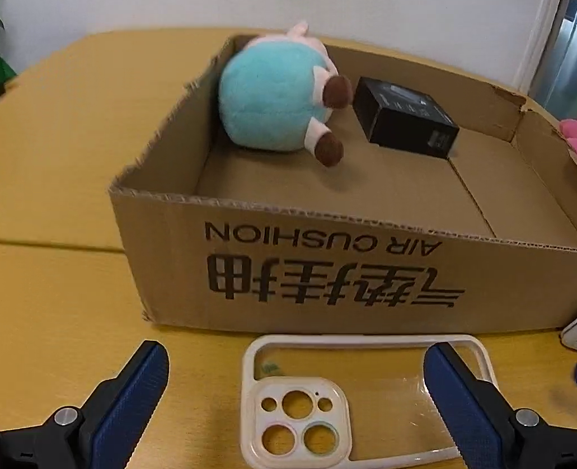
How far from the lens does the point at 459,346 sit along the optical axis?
0.193m

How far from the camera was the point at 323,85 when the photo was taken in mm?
236

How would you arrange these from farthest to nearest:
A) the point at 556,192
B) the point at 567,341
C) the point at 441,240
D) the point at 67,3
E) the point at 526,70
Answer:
1. the point at 526,70
2. the point at 67,3
3. the point at 556,192
4. the point at 567,341
5. the point at 441,240

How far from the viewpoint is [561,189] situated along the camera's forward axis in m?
0.345

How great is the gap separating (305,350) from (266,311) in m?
0.037

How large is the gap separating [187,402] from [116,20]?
3.222ft

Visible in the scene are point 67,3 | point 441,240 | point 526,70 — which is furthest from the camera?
point 526,70

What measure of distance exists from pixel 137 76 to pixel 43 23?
2.165 ft

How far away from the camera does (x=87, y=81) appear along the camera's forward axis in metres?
0.433

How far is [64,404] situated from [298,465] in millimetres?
124

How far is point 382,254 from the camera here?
0.463ft

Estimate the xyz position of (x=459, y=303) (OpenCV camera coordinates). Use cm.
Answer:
(9.4, 3.7, 17.0)

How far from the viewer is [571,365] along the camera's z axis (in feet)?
0.615

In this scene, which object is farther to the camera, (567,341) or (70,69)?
(70,69)

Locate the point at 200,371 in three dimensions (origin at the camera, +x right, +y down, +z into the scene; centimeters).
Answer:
(-4.7, 7.2, 16.7)

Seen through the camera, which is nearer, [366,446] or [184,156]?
[366,446]

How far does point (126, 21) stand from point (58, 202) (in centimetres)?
78.7

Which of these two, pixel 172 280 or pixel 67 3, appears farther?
pixel 67 3

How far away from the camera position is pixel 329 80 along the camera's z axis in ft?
0.764

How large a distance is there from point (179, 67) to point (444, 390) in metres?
0.559

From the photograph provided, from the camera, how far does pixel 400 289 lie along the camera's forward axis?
158mm

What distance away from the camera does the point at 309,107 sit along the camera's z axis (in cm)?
25.4

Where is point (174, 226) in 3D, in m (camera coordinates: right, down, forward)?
(-0.044, -0.003, 0.128)
